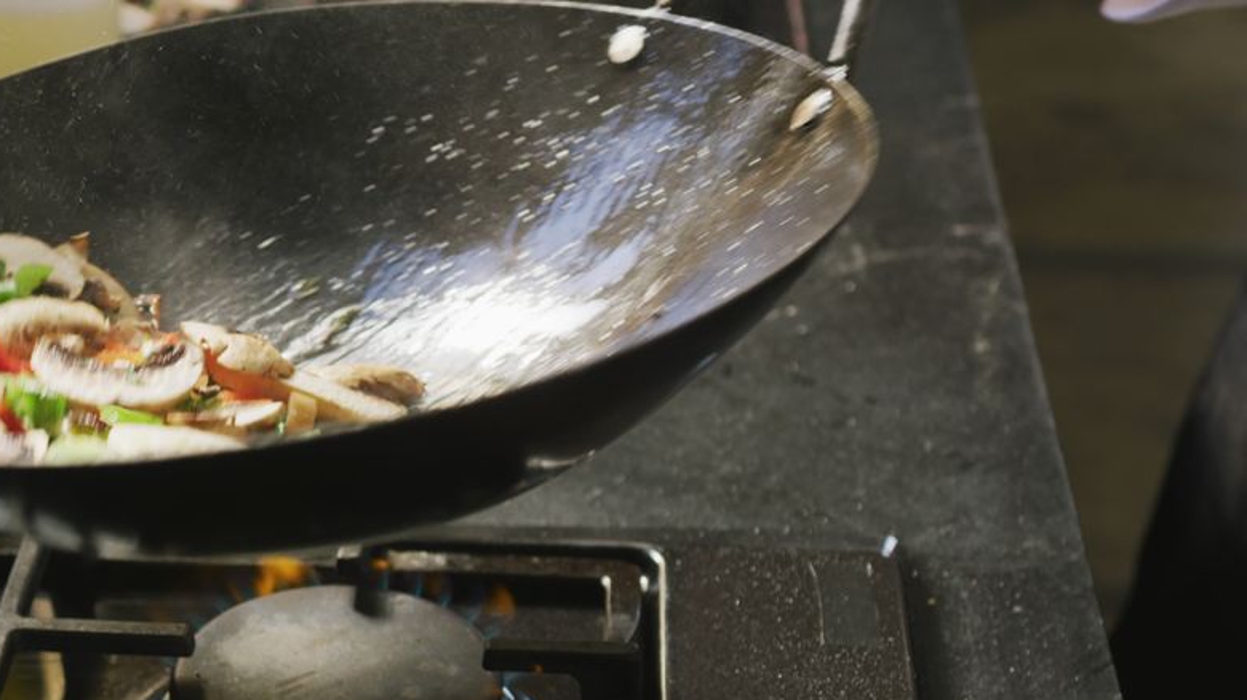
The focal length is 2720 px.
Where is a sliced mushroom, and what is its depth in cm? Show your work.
Location: (122, 373)
Edge pixels: (31, 366), (203, 371)
Span in the image = √((203 - 31)² + (371 - 366)²) = 172 px
Real span ≈ 4.9 cm
Distance = focal length × real span / span in the image = 2720 × 4.9 / 172 = 77.5 cm
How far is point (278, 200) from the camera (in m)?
0.844
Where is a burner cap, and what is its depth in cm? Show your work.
Location: (336, 681)
Edge pixels: (173, 681), (498, 686)
Span in the image = √((498 - 173)² + (686 - 681)²) = 325 px
Real span ≈ 9.4 cm
Distance = focal length × real span / span in the image = 2720 × 9.4 / 325 = 78.7 cm
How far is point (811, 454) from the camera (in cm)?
93.1
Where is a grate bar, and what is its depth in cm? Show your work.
Location: (104, 636)
Edge pixels: (18, 633), (191, 641)
Span in the image = √((191 - 18)² + (641 - 633)²) = 173 px
Real span ≈ 5.0 cm
Distance = focal length × real span / span in the image = 2720 × 5.0 / 173 = 78.6 cm
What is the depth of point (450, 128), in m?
0.836
